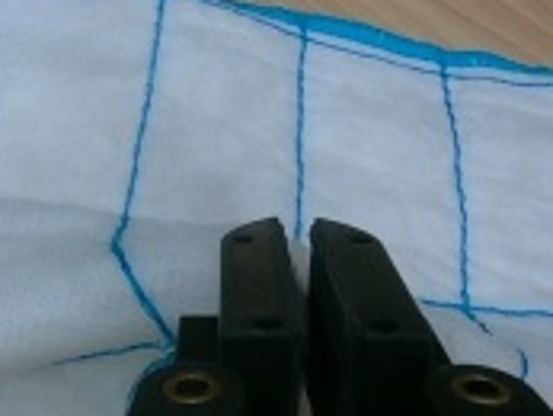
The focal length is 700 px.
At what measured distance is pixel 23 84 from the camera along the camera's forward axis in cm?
18.9

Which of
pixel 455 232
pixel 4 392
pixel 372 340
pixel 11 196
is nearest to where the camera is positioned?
pixel 372 340

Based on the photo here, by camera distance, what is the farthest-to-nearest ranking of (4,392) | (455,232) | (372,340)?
(455,232) > (4,392) > (372,340)

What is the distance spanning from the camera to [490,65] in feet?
0.765

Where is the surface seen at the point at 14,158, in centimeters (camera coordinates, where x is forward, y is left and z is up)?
(18.0, 7.0, 1.3)

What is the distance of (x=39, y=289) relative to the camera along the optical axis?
0.143 metres

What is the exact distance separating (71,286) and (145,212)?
0.125 ft

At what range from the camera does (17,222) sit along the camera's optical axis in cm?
16.4

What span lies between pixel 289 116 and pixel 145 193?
50 mm

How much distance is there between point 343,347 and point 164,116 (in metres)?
0.127

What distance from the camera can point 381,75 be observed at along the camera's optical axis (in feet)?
0.734

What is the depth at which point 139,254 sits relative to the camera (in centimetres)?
15.9

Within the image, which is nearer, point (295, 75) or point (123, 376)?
point (123, 376)

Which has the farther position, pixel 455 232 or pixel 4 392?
pixel 455 232

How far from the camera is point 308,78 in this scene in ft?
0.706

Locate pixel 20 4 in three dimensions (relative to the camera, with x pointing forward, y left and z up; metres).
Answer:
(0.197, 0.073, 0.058)

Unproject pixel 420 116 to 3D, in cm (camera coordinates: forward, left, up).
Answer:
(21.8, -4.3, 2.7)

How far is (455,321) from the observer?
17.9cm

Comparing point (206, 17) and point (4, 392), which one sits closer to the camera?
point (4, 392)

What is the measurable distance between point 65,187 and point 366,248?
101 millimetres

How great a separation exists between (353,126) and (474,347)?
0.074m

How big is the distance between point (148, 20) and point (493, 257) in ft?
0.392

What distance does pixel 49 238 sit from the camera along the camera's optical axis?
6.34 inches
